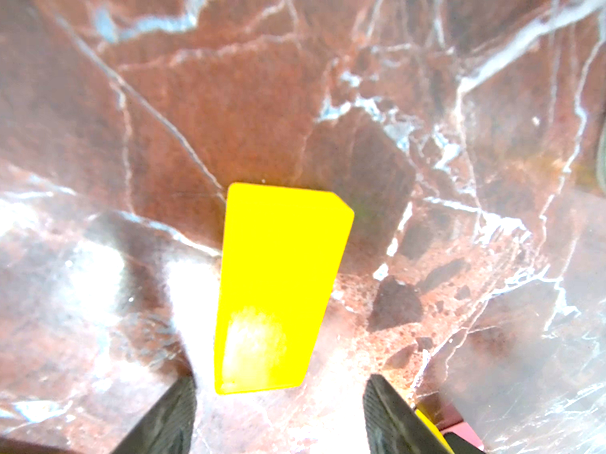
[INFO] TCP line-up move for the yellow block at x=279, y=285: 0.0 cm to the left and 4.7 cm up
